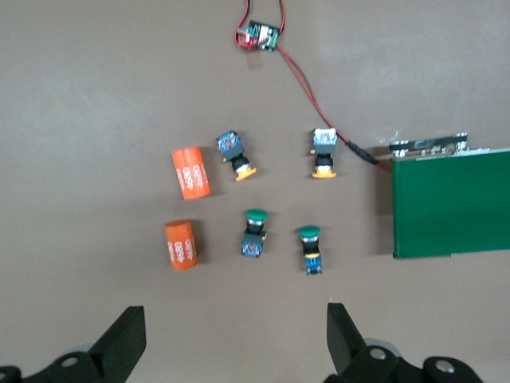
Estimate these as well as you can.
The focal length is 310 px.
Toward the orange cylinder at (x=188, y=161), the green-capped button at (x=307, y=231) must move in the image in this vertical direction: up.
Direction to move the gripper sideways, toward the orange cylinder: left.
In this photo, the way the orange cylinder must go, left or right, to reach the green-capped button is right.
